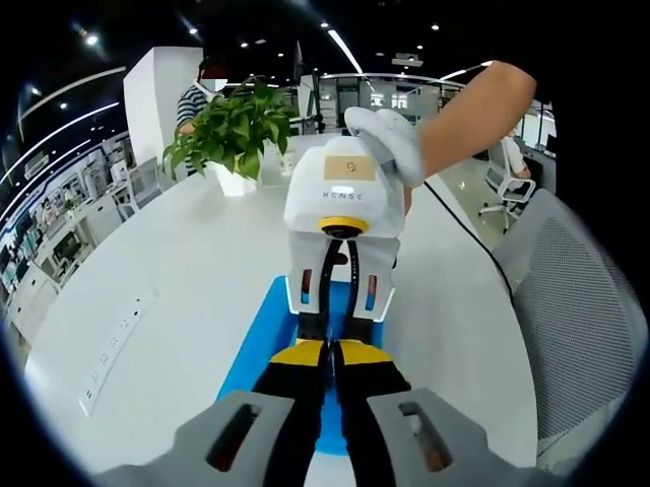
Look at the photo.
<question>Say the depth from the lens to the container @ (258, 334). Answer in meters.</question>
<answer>It's roughly 0.189 m from the lens.</answer>
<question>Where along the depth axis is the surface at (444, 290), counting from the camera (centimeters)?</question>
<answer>Approximately 26.5 cm.</answer>
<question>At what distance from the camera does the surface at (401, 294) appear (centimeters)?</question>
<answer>About 27.0 cm from the camera.</answer>
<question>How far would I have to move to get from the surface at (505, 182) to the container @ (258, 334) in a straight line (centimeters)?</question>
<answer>About 210.4 cm, straight-line.</answer>
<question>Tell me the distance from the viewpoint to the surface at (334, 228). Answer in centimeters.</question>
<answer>Depth: 11.2 cm.</answer>
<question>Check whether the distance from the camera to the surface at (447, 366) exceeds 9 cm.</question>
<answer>yes</answer>
